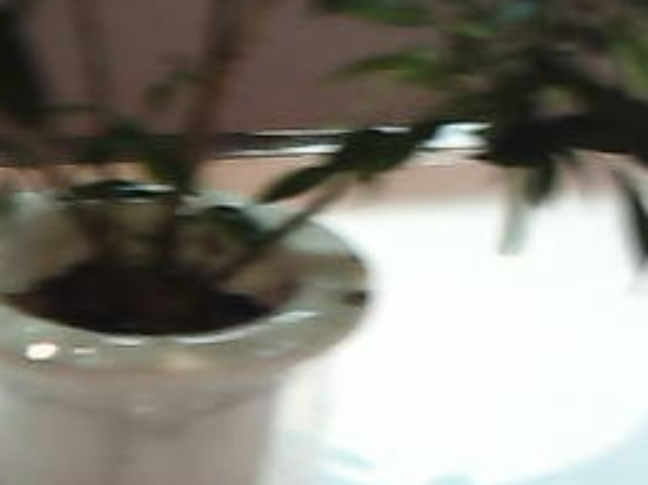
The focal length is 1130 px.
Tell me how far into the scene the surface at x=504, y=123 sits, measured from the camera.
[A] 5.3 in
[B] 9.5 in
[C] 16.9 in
B

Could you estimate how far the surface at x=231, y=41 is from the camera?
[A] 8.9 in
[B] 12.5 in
A

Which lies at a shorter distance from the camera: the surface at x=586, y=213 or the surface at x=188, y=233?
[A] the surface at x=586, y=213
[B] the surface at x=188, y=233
B

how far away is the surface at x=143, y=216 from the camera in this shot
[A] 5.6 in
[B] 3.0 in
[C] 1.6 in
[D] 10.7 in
D

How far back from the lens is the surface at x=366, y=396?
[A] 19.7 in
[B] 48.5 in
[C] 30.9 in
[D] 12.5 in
A

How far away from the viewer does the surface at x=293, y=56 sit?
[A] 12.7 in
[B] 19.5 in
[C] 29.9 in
C

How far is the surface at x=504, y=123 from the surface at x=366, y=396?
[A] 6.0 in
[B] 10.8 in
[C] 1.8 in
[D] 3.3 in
B

